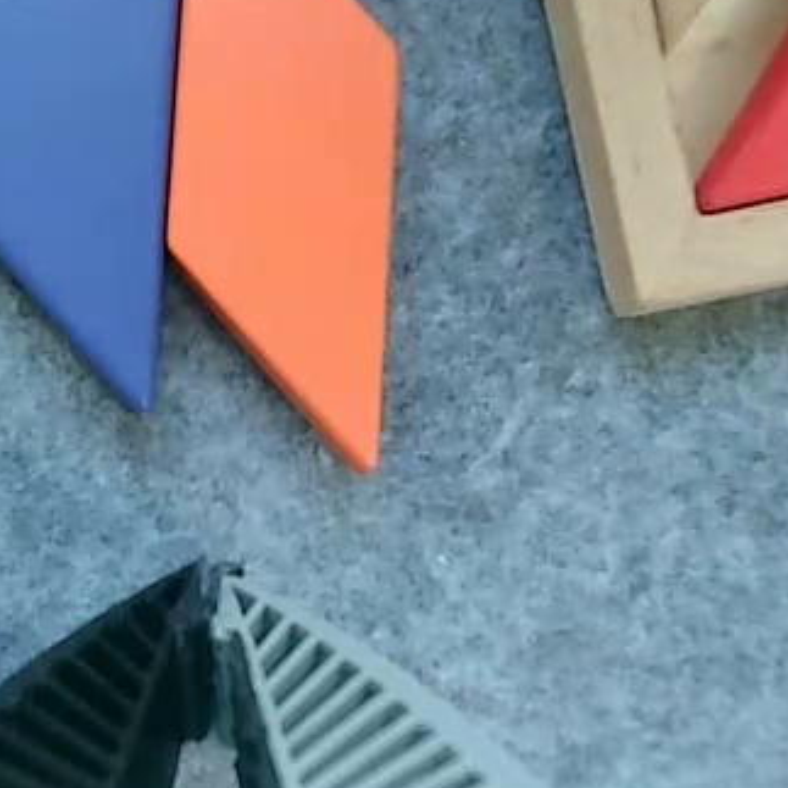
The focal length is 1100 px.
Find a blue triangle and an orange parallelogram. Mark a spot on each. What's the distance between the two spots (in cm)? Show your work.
Blue triangle: pixel (59, 115), depth ~ 12.0 cm
Orange parallelogram: pixel (286, 152), depth ~ 12.2 cm
Difference across the image ~ 2.5 cm
Depth difference = 12.2 - 12.0 = 0.2 cm
Straight-line distance = sqrt(difference across the image**2 + depth difference**2) = sqrt(2.5**2 + 0.2**2) = 2.5 cm
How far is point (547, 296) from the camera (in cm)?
13.3
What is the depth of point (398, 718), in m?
0.095
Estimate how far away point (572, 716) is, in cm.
13.1
